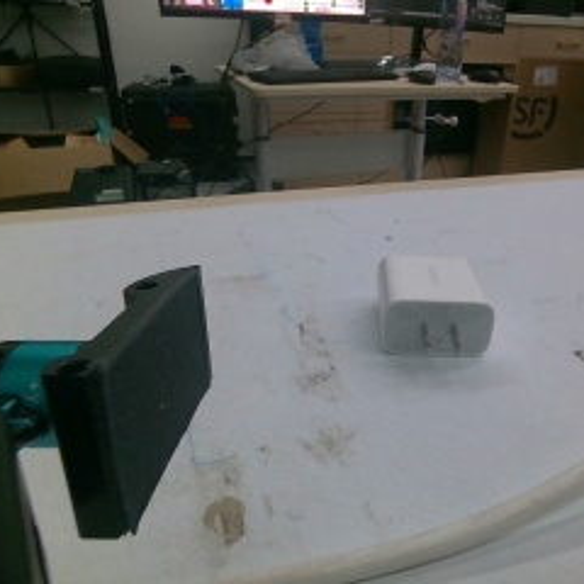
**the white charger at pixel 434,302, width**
4.7 cm.

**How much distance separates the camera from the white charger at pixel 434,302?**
21.9 cm.

